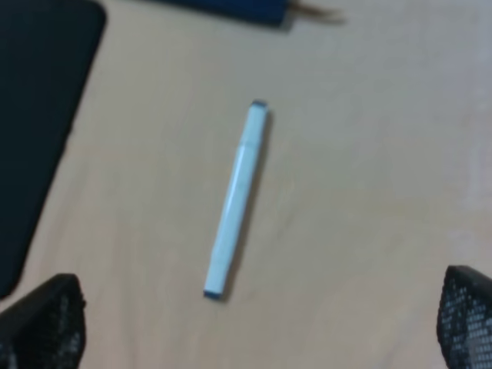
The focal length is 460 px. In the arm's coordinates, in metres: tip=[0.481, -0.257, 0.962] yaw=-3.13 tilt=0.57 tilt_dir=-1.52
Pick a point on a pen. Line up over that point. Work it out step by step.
Pen: at (251, 138)
Going straight down, the gripper lands at: (258, 283)
Error right in the image ~ -0.003 m
Error up in the image ~ 0.102 m
Image right, in the arm's axes = (cos(yaw), sin(yaw)) = (cos(-3.13), sin(-3.13)) = (-1.000, -0.012)
Image up, in the arm's axes = (-sin(yaw), cos(yaw)) = (0.012, -1.000)
Move = error right * image right + error up * image up = -0.003 * (-1.000, -0.012) + 0.102 * (0.012, -1.000) = (0.004, -0.102) m
New position = tip + move = (0.481, -0.257) + (0.004, -0.102) = (0.485, -0.359) m
Length of the move = sqrt(0.004**2 + (-0.102)**2) = 0.102 m
Lined up to begin with (within 0.02 m)? 0.102 >= 0.02, so no
